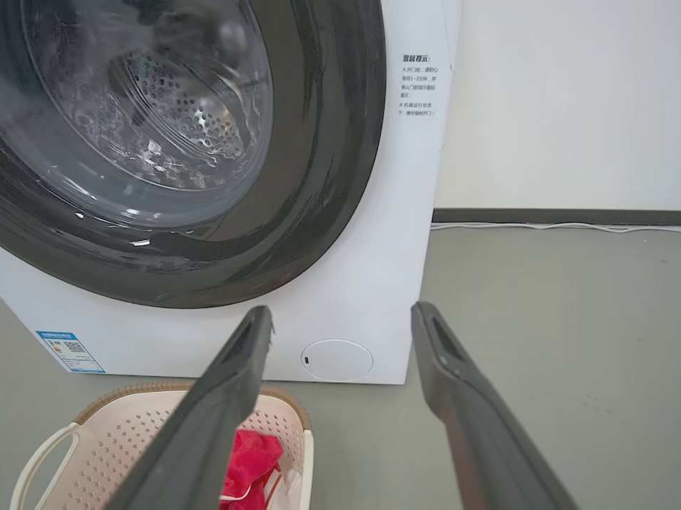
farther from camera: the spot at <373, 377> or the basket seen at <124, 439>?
I think the spot at <373, 377>.

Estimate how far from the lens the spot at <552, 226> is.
I'd say 84.8 centimeters.

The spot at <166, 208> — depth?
About 39.4 centimeters from the camera.

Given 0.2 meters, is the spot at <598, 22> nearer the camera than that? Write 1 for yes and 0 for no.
0

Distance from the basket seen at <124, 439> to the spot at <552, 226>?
roughly 94.5 centimeters

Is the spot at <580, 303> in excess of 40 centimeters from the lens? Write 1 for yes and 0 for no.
1

